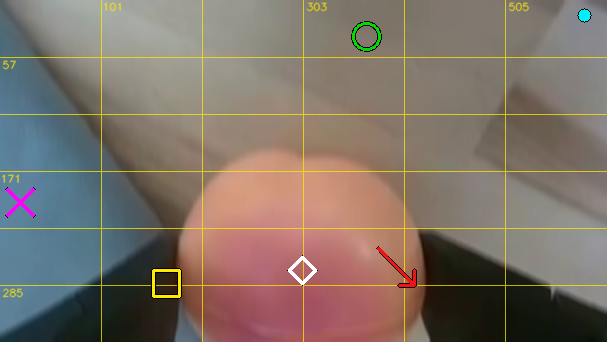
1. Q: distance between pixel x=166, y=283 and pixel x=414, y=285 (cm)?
~4.8 cm
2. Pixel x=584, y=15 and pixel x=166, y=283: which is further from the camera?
Pixel x=584, y=15
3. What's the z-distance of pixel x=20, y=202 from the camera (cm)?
~11.8 cm
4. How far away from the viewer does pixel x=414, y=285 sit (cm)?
~9.4 cm
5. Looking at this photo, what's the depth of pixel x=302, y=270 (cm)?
~8.6 cm
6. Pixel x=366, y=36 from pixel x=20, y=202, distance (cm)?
~9.9 cm
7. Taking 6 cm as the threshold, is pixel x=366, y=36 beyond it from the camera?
Yes
